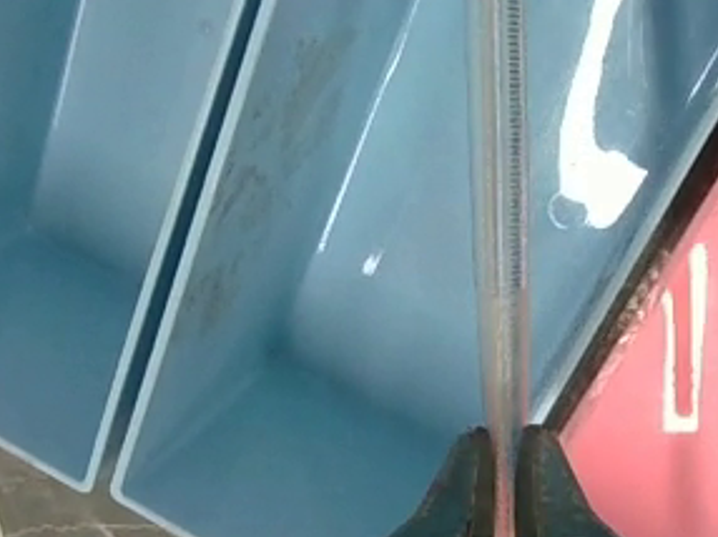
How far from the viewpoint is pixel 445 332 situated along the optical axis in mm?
255

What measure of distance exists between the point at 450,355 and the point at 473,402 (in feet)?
0.049

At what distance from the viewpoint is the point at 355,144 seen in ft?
0.798

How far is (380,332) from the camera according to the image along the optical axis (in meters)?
0.262

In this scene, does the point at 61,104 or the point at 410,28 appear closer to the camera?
the point at 410,28

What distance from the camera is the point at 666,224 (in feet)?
0.505

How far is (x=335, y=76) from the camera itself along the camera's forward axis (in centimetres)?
20.8

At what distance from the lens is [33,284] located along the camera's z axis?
27.6cm

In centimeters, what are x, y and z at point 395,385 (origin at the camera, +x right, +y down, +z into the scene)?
(1.0, 3.2, 26.6)

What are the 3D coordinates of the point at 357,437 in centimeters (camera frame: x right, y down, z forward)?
(0.0, 4.5, 26.2)

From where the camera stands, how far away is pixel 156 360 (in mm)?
203

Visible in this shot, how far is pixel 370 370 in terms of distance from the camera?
268 millimetres

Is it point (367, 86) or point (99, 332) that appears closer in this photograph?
point (367, 86)

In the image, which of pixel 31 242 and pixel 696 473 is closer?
pixel 696 473

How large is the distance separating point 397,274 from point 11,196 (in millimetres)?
106

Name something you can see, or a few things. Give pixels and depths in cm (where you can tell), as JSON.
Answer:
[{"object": "thin stick", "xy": [495, 99]}, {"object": "light-blue tray", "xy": [320, 352], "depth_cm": 27.1}]

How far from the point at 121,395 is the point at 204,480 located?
0.032 m

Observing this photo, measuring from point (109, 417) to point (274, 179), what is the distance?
0.061m
